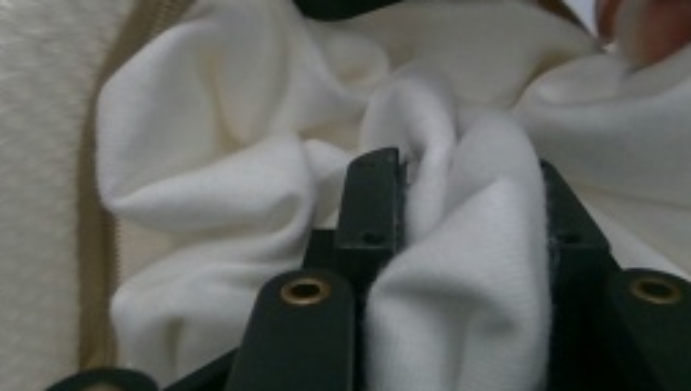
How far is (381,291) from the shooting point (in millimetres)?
73

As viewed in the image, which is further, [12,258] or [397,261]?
[12,258]

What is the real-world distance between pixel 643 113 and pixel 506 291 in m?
0.035

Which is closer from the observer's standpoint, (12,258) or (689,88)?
(689,88)

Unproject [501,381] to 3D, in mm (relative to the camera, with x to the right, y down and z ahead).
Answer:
(19, 22, 71)

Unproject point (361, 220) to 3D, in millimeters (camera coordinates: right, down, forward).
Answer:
(2, 3, 83)

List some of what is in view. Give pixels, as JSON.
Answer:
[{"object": "white garment", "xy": [219, 124]}]

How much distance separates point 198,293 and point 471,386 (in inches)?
1.81

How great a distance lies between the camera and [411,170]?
0.094 m

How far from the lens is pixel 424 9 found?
13.0 cm

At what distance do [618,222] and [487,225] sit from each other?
3.4 centimetres

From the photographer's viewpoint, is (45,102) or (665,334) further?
(45,102)

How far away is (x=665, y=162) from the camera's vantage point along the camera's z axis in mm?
85

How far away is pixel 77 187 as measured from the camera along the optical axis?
10.9cm

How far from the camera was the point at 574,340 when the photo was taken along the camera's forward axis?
80mm

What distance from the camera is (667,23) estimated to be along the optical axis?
0.100 m

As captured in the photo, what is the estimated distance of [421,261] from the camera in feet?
0.233

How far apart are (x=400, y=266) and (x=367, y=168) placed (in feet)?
0.083
